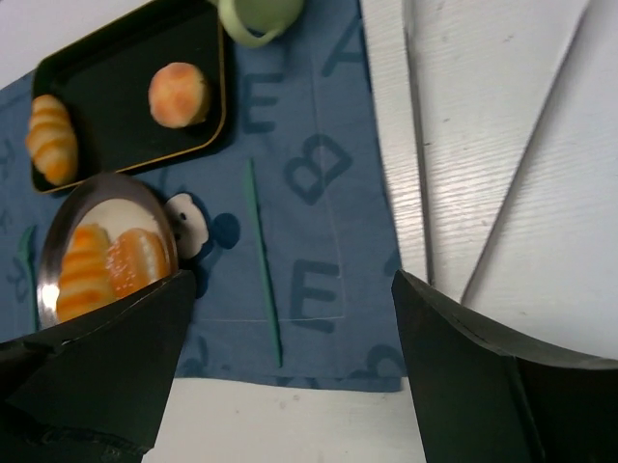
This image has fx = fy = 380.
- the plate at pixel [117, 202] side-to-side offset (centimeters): left: 20.6
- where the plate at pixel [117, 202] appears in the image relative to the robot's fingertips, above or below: above
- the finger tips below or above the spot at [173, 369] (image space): above
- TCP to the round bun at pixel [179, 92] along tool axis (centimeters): 24.5
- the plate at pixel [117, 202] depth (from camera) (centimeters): 41.2
